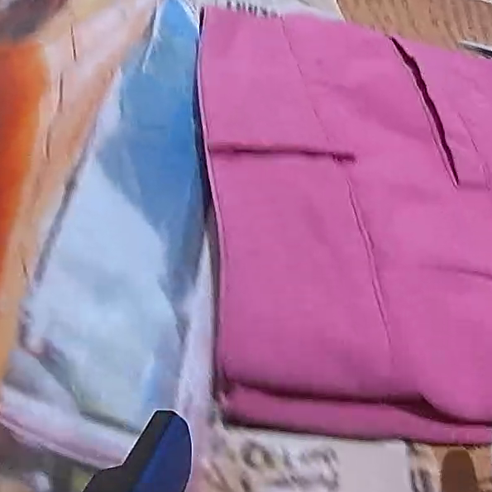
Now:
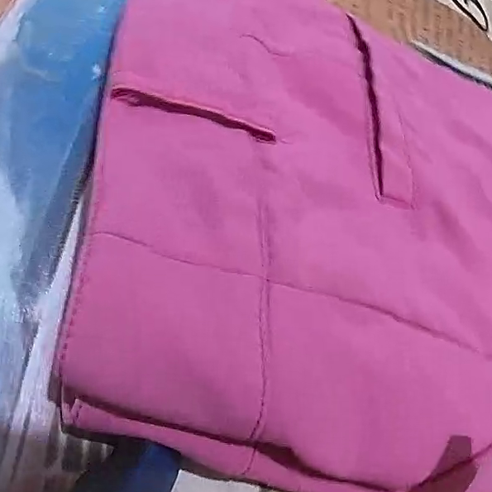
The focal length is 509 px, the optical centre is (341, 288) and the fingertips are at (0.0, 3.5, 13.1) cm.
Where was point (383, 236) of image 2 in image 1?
[468, 218]
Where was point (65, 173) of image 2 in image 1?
[191, 205]
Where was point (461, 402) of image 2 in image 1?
out of view
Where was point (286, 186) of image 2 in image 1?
[374, 193]
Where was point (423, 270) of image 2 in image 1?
out of view
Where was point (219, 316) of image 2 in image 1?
[341, 302]
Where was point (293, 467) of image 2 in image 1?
[426, 415]
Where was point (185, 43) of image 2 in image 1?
[259, 97]
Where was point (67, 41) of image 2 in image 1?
[163, 110]
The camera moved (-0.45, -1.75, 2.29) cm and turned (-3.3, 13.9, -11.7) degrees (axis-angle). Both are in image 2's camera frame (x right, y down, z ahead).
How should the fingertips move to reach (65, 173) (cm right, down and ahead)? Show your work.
Same point in image 1: (191, 205)
Lens distortion: too large to triangulate
Depth ~ 11.5 cm
Right of the camera ~ -7.1 cm
Down from the camera ~ -3.0 cm
From the fingertips = (right, down, depth) - fingertips = (-7.1, -3.0, 11.5) - (0.0, 3.5, 13.1) = (-7.1, -6.5, -1.6) cm
If I closed now, would that point be between the fingertips? no
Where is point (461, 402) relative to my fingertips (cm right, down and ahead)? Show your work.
Same point in image 1: out of view, so can't triangulate
Depth ~ 14.5 cm
Right of the camera ~ 3.6 cm
Down from the camera ~ 3.4 cm
From the fingertips = (right, down, depth) - fingertips = (3.6, 3.4, 14.5) - (0.0, 3.5, 13.1) = (3.6, -0.1, 1.4) cm
If I closed now, would that point be between the fingertips? maybe
